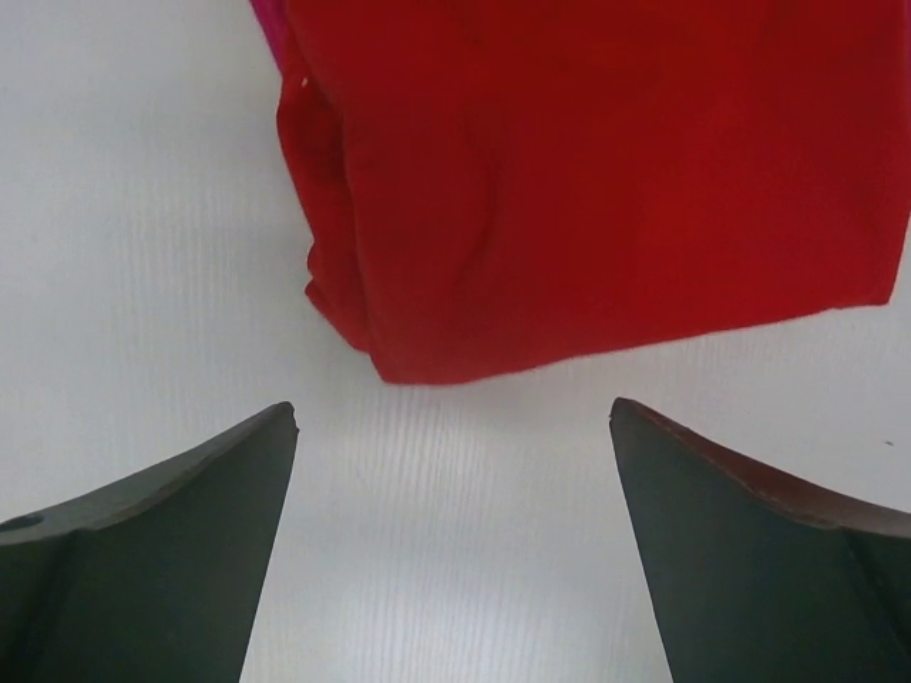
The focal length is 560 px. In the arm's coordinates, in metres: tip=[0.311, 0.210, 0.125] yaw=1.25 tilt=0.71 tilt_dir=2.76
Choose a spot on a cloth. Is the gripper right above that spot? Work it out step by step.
Cloth: at (538, 181)
Going straight down, the gripper lands at: (446, 368)
Error right in the picture ≈ 0.033 m
Error up in the picture ≈ 0.067 m
Picture right, in the arm's axes = (cos(yaw), sin(yaw)) = (cos(1.25), sin(1.25)) = (0.315, 0.949)
Picture up, in the arm's axes = (-sin(yaw), cos(yaw)) = (-0.949, 0.315)
Move = error right × picture right + error up × picture up = 0.033 × (0.315, 0.949) + 0.067 × (-0.949, 0.315) = (-0.053, 0.052) m
Target = tip + move = (0.311, 0.210) + (-0.053, 0.052) = (0.258, 0.262) m
Distance to move = √((-0.053)² + 0.052²) = 0.074 m
Lined up (within 0.02 m)? 0.074 ≥ 0.02, so no
